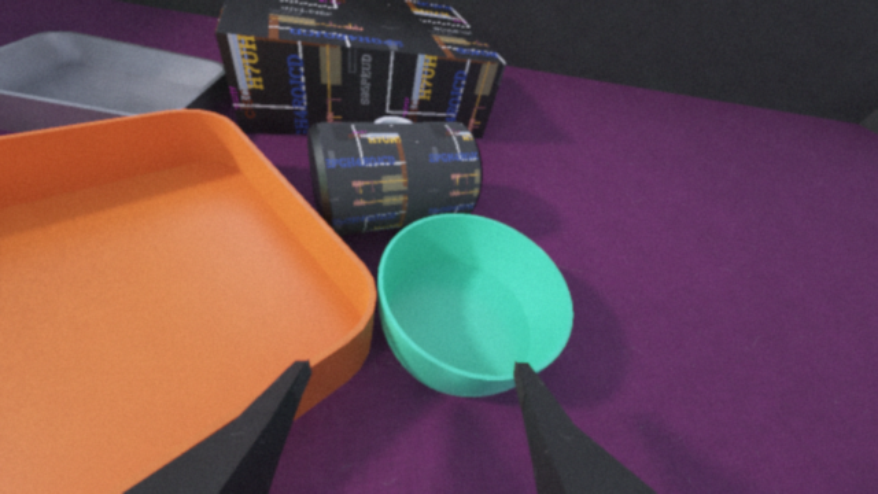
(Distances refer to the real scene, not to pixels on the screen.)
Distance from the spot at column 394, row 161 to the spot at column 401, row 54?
~14.3cm
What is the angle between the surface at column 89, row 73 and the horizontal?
~1°
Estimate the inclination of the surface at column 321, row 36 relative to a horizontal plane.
~1°
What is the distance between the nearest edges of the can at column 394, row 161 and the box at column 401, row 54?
~7.4cm
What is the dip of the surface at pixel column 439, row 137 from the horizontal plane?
~12°
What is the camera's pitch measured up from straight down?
~44°
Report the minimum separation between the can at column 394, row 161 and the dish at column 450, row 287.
~1.5cm
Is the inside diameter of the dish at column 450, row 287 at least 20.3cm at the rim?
No
